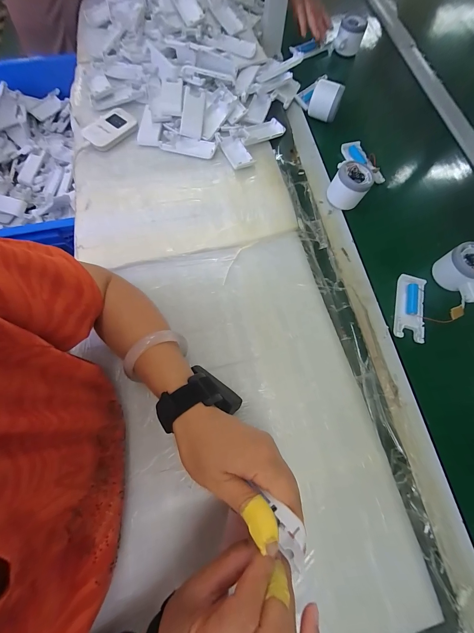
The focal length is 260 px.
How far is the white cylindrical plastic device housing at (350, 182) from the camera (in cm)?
43.8
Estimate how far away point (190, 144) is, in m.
0.474
